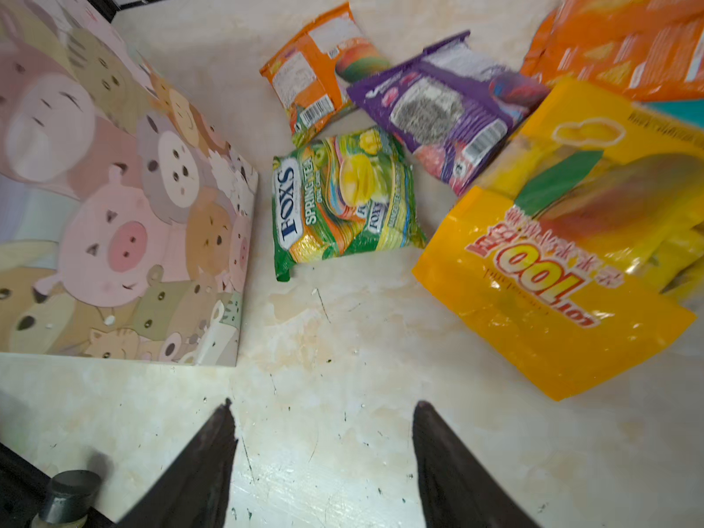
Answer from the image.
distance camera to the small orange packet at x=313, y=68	13 inches
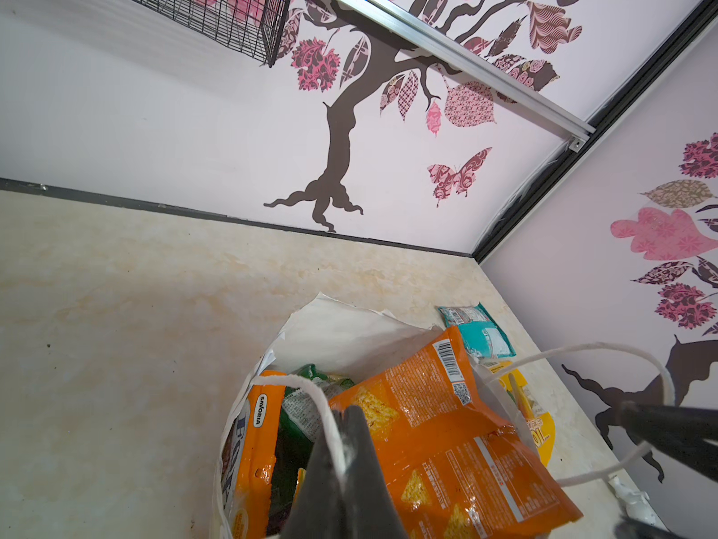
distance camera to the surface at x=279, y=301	21 inches
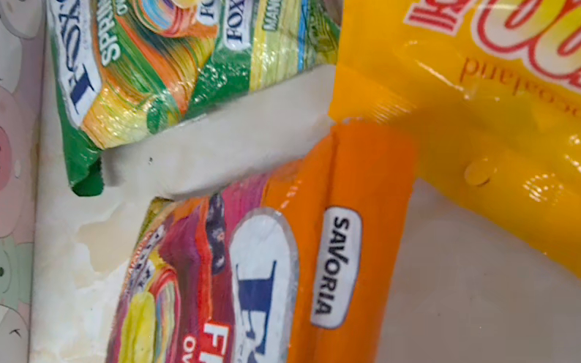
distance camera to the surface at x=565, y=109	6 inches
